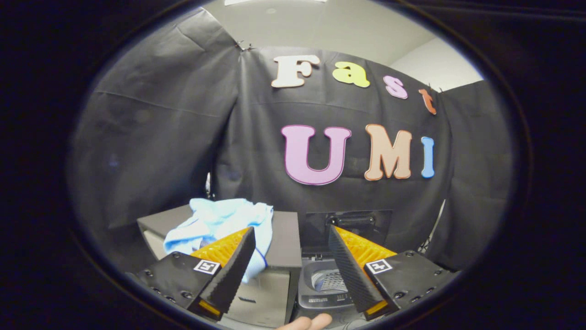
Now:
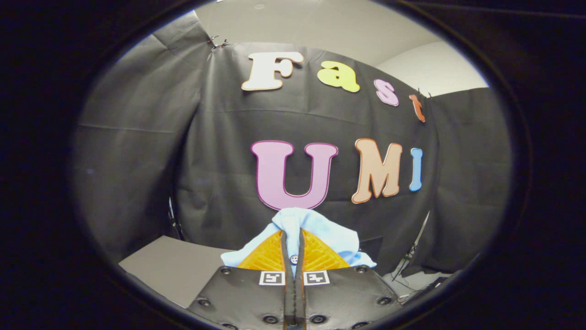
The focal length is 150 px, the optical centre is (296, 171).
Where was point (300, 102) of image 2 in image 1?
[319, 96]
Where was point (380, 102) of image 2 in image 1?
[389, 95]
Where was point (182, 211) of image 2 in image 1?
[219, 183]
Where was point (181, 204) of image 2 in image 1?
[219, 177]
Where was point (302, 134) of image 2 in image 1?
[322, 120]
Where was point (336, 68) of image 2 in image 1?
[348, 67]
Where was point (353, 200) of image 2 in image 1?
[366, 177]
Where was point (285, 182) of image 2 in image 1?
[308, 158]
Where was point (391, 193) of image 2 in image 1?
[403, 175]
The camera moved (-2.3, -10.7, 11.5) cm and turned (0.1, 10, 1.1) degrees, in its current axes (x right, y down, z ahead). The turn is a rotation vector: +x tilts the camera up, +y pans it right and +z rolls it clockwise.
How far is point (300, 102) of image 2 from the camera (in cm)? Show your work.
Match in image 1: (319, 96)
Lens distortion: too large to triangulate
Depth ≈ 53.9 cm
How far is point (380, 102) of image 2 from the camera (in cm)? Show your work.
Match in image 1: (389, 95)
Lens distortion: too large to triangulate
Depth ≈ 63.7 cm
